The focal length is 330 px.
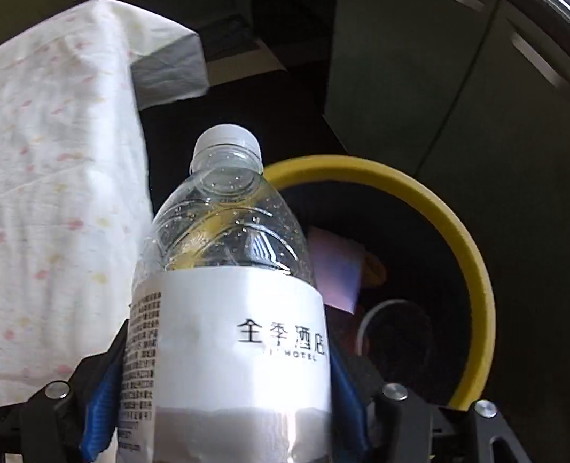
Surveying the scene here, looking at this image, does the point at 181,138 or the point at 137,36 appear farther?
the point at 181,138

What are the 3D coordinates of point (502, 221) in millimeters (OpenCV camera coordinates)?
(374, -20, 469)

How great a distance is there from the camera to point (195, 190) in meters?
0.12

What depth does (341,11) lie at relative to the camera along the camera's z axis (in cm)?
65.9

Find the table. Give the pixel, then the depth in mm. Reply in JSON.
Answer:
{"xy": [5, 194], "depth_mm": 175}

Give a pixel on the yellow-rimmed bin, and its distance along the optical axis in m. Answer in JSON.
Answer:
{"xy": [480, 280], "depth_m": 0.213}

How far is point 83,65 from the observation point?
227 millimetres

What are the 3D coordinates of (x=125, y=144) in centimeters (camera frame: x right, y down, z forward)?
(-11.9, -6.9, 22.4)

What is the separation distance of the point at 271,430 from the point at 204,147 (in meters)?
0.12

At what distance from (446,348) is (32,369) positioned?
0.29m

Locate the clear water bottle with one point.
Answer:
[229,354]

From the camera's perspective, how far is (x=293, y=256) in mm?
102

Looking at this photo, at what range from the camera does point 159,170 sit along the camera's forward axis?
3.371 ft

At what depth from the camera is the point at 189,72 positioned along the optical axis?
0.45m

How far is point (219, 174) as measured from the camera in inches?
4.88

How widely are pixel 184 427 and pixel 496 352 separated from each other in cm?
70.6

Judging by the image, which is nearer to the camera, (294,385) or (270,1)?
(294,385)

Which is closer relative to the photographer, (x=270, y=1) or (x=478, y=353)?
(x=478, y=353)

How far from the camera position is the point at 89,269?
158mm

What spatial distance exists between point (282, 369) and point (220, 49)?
153.2 centimetres
